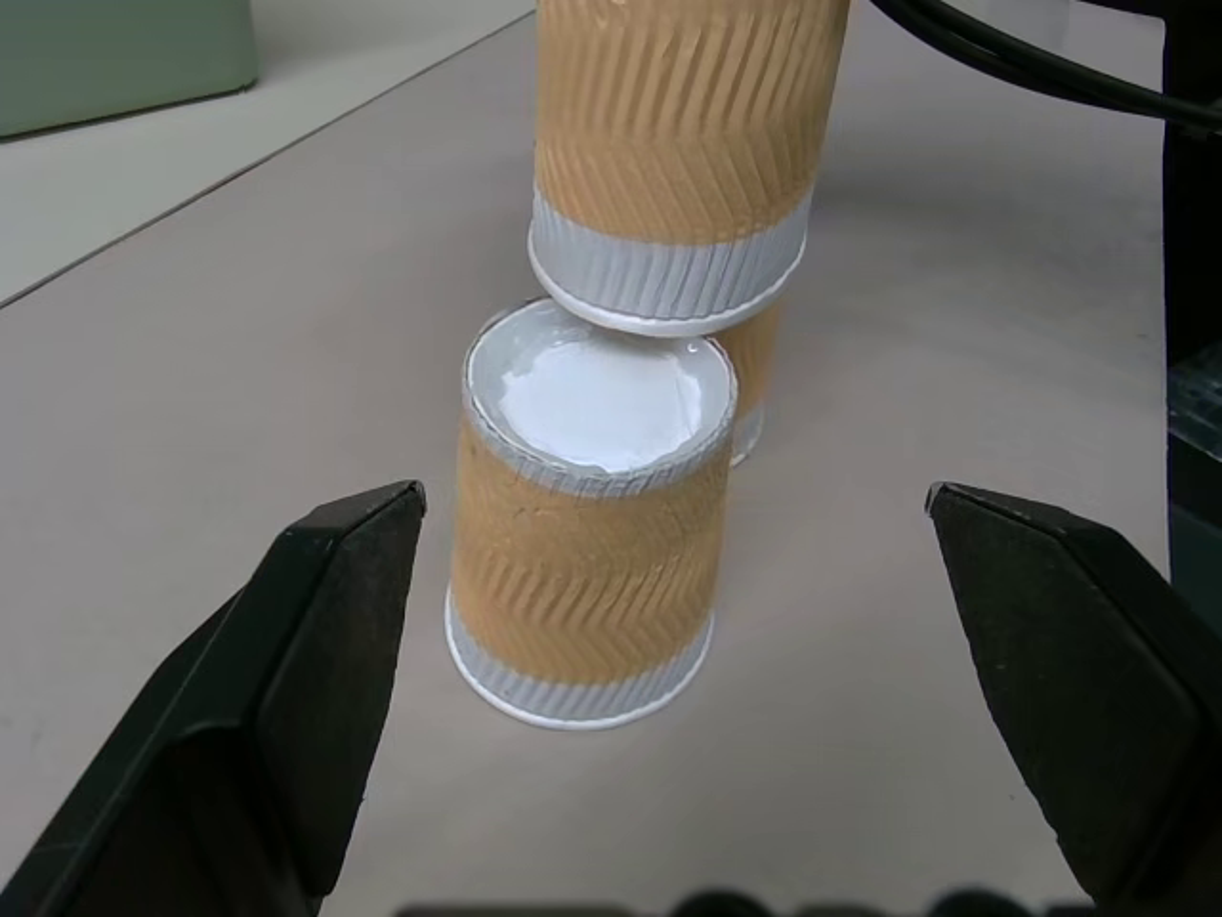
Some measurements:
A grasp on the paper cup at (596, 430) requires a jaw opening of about 5 centimetres.
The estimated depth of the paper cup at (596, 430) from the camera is 13 centimetres.
